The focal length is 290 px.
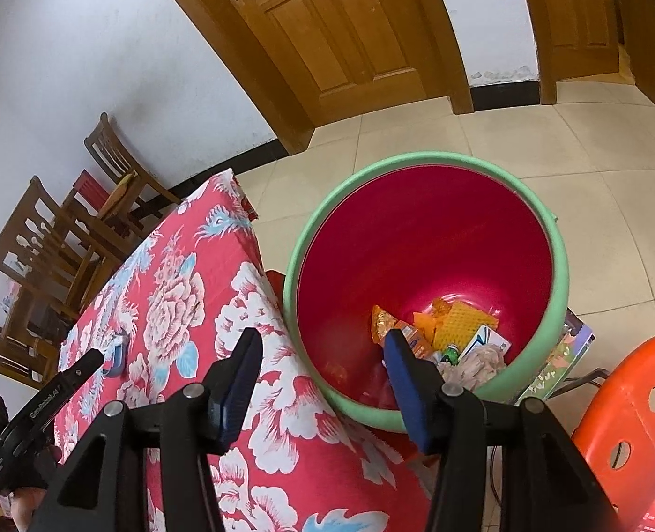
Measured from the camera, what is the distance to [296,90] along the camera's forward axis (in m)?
1.34

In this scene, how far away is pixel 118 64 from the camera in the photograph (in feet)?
3.22

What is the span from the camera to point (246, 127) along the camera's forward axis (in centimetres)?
138.6

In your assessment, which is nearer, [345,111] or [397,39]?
[397,39]

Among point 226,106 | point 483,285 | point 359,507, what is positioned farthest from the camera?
point 226,106

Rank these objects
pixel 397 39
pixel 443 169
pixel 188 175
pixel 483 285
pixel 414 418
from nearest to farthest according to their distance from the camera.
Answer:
1. pixel 414 418
2. pixel 443 169
3. pixel 483 285
4. pixel 397 39
5. pixel 188 175

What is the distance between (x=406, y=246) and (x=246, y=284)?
20.3 cm

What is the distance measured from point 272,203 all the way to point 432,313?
1.07 meters

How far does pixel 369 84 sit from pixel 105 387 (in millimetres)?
1545

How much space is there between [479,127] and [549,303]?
116.2 centimetres

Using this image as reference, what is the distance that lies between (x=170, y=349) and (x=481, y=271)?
1.282 feet

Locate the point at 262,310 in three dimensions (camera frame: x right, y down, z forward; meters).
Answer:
(-0.051, 0.036, 0.224)

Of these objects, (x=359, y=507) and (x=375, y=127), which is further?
(x=375, y=127)

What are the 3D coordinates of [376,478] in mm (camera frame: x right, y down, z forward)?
(31, 133, 143)

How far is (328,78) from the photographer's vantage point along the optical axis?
4.143 ft

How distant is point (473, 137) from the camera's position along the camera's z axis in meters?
0.97

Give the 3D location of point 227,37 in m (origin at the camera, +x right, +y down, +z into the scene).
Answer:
(-0.449, -1.035, 0.941)

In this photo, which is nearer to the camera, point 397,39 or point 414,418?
point 414,418

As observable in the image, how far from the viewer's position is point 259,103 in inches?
48.34

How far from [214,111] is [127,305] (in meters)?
1.33

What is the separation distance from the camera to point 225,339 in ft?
0.74

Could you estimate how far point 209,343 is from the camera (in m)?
0.23

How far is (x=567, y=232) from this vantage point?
0.62 metres
